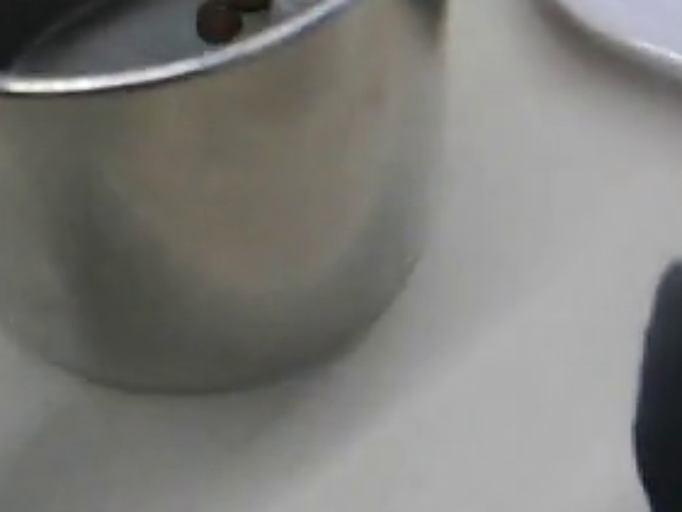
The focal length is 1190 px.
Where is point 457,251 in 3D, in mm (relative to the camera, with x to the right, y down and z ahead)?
(17, -1, 176)

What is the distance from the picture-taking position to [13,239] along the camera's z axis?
0.414 ft

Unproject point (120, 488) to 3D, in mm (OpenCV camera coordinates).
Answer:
(-29, 30, 161)

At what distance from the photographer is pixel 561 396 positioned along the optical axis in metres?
0.17

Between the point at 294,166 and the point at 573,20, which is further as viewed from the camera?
the point at 573,20

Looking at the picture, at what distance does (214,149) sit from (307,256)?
35 mm

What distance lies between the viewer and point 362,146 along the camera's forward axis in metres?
0.12

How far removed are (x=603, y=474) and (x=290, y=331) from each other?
43mm

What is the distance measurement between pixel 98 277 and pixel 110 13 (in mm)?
80

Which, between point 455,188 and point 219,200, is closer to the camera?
point 219,200

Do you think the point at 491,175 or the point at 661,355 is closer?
the point at 661,355

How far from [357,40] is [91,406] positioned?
0.272 ft

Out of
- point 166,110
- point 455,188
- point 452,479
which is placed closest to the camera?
point 166,110

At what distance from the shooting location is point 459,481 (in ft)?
0.53

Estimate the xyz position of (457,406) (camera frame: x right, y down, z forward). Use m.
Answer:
(0.015, 0.019, 0.165)

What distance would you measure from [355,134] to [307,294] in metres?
0.03

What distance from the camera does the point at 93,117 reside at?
3.73 inches

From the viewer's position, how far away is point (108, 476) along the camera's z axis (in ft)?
0.53

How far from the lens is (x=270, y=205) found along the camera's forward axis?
122 mm

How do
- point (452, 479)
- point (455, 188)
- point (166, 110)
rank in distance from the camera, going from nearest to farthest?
point (166, 110)
point (452, 479)
point (455, 188)

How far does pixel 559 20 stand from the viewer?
0.642 feet

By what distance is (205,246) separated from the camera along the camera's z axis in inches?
4.95
